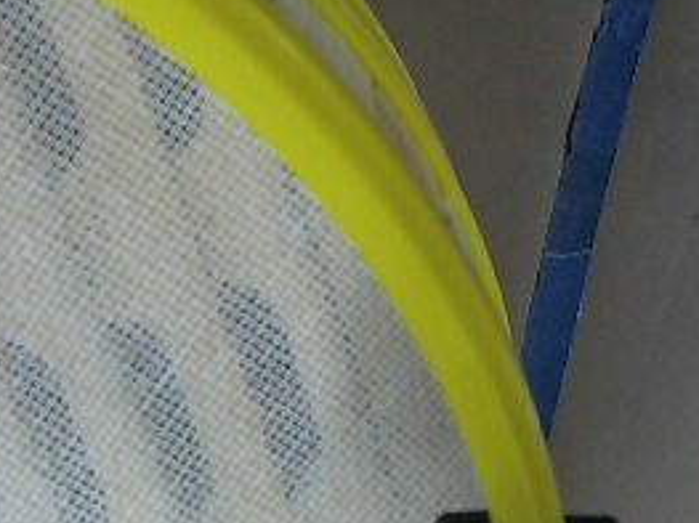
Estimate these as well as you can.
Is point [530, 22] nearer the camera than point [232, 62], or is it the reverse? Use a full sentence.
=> Of point [530, 22] and point [232, 62], the camera is closer to point [232, 62].
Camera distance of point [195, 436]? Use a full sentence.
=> Point [195, 436] sits 0.166 m from the camera.
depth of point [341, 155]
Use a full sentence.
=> Looking through the camera, point [341, 155] is about 0.119 m away.
